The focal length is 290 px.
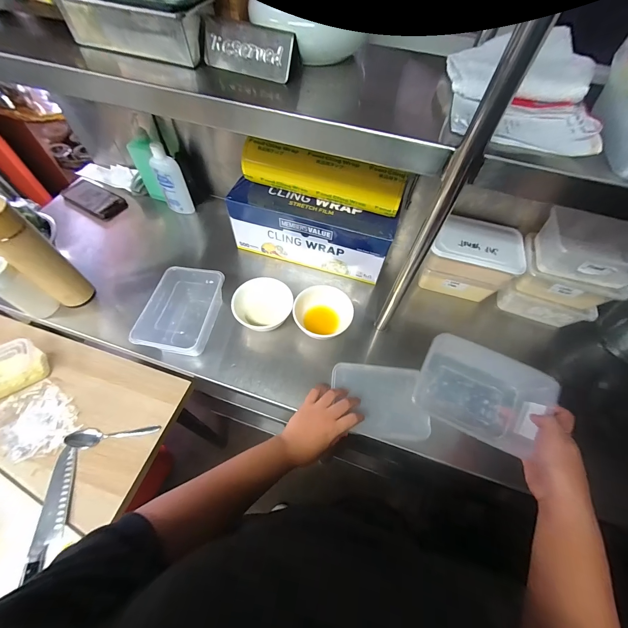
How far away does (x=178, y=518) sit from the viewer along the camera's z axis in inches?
13.01

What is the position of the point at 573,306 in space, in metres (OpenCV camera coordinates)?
(0.518, -0.015, 0.575)

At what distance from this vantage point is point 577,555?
0.967 feet

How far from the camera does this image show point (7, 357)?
665 mm

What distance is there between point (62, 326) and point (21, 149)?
1.349 metres

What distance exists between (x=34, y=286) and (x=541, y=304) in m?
0.998

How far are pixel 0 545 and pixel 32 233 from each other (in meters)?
0.668

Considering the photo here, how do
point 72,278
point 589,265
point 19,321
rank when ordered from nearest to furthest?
point 589,265 → point 72,278 → point 19,321

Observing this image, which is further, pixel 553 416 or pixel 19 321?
pixel 19 321

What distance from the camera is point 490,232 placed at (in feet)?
1.945

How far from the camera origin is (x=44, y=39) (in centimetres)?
54.2

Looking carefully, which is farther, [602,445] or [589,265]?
[602,445]

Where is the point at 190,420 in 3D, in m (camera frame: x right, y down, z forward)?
(-0.541, 0.463, 1.259)

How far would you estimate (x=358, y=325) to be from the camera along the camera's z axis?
2.456 ft

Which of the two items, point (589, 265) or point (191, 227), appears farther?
point (191, 227)

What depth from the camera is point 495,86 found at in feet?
0.814

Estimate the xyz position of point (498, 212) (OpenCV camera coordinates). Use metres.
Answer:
(0.383, -0.211, 0.599)

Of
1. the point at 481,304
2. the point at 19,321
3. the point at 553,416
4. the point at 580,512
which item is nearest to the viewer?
the point at 580,512

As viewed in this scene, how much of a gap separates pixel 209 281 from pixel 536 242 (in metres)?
0.647

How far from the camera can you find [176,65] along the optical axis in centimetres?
37.1

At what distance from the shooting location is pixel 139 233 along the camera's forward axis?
0.800m

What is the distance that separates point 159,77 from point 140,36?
42mm

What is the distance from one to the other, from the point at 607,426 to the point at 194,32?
1.123m
